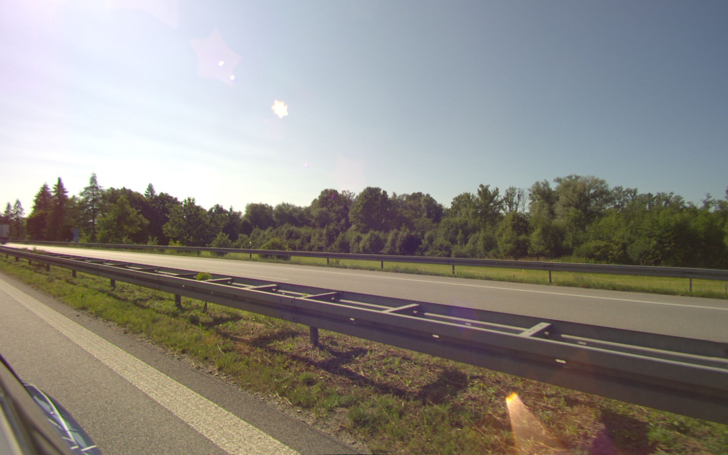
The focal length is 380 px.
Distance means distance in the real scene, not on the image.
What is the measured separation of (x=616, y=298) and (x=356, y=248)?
5452 centimetres

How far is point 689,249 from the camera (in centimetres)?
3190

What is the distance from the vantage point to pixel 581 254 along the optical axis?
3711cm

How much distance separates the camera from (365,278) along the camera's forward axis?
14685mm

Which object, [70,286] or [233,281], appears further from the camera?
[233,281]

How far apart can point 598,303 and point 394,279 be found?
7.10 meters

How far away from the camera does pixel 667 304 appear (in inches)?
357

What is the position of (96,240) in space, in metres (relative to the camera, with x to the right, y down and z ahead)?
(-40.95, 2.20, 59.17)

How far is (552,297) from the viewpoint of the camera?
9.79 m

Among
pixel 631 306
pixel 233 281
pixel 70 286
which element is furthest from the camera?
pixel 233 281

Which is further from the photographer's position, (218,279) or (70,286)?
(218,279)

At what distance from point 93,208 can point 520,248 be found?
6792cm

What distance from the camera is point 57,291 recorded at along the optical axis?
9607 mm

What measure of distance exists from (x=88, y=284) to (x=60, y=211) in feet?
287

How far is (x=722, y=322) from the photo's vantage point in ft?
22.6

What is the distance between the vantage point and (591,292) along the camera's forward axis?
11.2m

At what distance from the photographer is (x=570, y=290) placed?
1168 centimetres

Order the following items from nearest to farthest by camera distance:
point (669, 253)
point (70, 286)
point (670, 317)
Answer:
point (670, 317) → point (70, 286) → point (669, 253)

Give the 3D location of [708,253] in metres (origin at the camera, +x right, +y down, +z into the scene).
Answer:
(29.43, 2.22, 31.83)

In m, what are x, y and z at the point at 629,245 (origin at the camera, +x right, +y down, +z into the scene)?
(25.50, 1.71, 35.59)

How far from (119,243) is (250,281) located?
2001 inches

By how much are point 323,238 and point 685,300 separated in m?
68.2

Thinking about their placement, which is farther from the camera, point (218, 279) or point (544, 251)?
point (544, 251)
